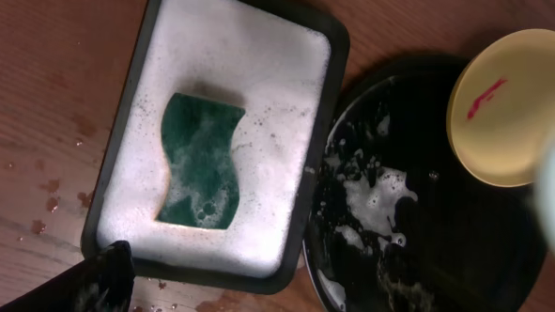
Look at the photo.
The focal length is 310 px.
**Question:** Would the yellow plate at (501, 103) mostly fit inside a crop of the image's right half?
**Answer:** Yes

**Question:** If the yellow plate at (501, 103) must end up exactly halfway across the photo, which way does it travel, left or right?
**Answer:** Left

